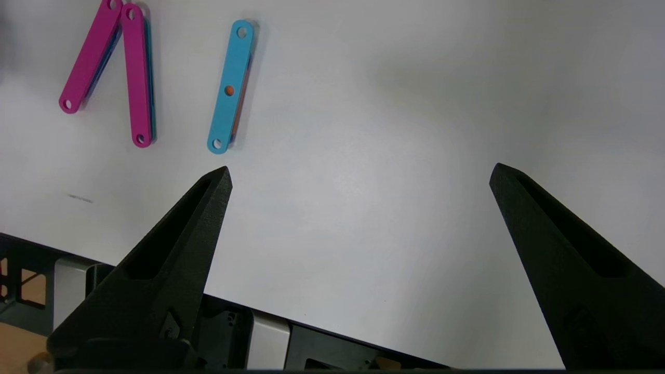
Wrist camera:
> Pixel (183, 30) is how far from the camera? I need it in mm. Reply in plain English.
Along the camera's viewing axis, pixel (183, 30) is 309 millimetres out.
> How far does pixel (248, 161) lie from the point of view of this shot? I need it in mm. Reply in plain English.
In camera coordinates, pixel (248, 161) has a depth of 329 millimetres.
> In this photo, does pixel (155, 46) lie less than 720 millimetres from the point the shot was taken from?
Yes.
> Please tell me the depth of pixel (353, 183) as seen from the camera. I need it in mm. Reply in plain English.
Measured from the camera, pixel (353, 183) is 314 millimetres away.
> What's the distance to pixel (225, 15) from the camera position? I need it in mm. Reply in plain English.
The distance from the camera to pixel (225, 15) is 299 millimetres.
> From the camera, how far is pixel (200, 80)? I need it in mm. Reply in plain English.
The estimated depth of pixel (200, 80) from the camera is 318 millimetres.
